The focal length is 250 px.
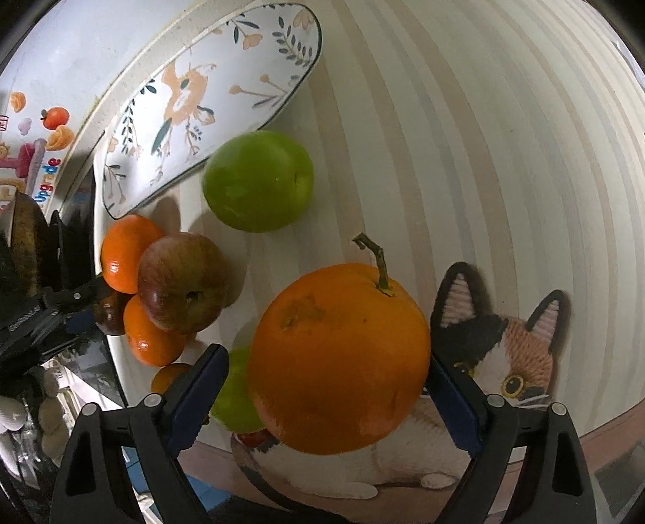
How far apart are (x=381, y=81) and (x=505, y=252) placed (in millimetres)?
129

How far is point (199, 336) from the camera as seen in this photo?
0.187m

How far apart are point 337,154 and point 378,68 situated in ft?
0.238

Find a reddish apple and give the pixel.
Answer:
(182, 282)

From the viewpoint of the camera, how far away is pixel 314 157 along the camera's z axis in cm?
14.9

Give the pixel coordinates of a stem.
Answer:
(383, 266)

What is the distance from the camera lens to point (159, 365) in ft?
0.525

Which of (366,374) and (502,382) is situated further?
(502,382)

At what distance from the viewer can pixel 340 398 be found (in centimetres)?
7.5

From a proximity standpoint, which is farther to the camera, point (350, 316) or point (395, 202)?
point (395, 202)

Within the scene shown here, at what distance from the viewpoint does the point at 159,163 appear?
0.194 metres

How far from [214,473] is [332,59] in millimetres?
421

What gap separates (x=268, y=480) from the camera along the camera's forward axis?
0.173 metres

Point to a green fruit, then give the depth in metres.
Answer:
[258, 179], 0.110 metres

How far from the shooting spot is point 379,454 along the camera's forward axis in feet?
0.454

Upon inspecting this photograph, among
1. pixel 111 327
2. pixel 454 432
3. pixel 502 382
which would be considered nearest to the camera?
pixel 454 432

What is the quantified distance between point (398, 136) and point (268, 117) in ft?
0.253

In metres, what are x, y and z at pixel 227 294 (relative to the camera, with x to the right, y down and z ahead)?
(-0.068, 0.023, 0.174)

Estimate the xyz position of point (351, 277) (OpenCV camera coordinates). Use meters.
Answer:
(0.011, 0.006, 0.095)

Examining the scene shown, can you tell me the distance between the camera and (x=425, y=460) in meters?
0.127
